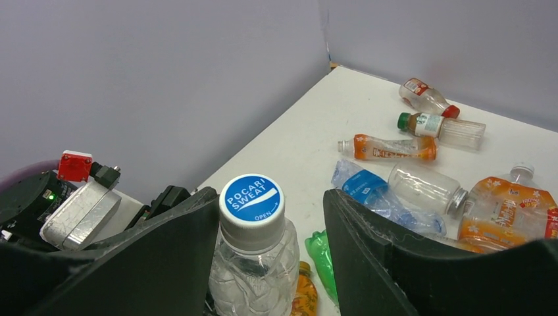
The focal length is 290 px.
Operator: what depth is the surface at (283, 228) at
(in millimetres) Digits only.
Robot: 133
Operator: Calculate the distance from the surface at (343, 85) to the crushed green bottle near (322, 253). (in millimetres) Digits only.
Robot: 548
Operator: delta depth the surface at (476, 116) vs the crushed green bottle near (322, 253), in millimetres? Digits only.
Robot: 142
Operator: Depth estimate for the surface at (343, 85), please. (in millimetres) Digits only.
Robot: 873
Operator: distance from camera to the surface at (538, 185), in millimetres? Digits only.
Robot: 513
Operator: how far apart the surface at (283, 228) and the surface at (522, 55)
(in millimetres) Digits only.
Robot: 654
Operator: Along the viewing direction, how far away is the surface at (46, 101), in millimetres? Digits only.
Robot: 521
